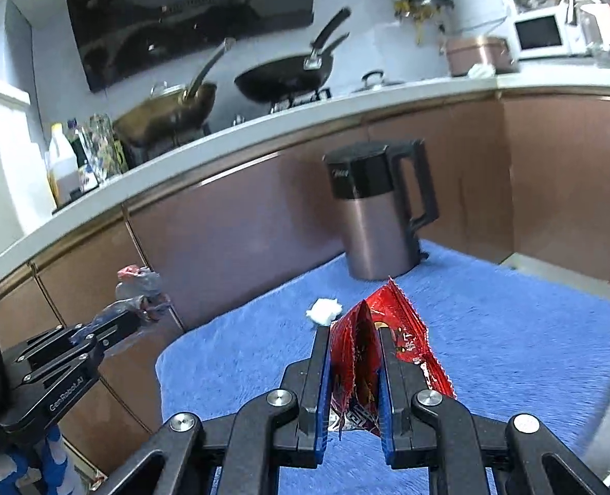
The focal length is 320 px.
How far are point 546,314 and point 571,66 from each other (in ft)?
4.381

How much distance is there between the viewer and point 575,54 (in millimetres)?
790

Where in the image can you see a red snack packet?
(399,333)

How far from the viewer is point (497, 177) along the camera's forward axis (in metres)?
0.949

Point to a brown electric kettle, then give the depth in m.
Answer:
[381,215], 0.537 m

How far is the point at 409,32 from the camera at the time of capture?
128.3 centimetres

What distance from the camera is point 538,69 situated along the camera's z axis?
1.028 metres

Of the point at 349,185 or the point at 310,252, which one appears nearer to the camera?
the point at 349,185

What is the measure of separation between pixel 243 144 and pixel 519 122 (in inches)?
35.90

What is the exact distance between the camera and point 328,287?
0.618 m

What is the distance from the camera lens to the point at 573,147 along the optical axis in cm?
69.1

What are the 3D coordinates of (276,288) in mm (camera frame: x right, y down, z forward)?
(-63, 88, 684)

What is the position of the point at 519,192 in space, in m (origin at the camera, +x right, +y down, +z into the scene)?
(0.783, -0.215, 0.966)

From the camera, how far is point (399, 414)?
0.223 feet

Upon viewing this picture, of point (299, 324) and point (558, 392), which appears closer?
point (558, 392)

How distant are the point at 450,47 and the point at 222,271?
141.8 cm

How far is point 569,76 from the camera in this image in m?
0.591

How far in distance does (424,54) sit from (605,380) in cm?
165.1

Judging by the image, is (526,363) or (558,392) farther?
(526,363)

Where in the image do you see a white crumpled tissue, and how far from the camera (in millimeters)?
(324,311), 502 millimeters
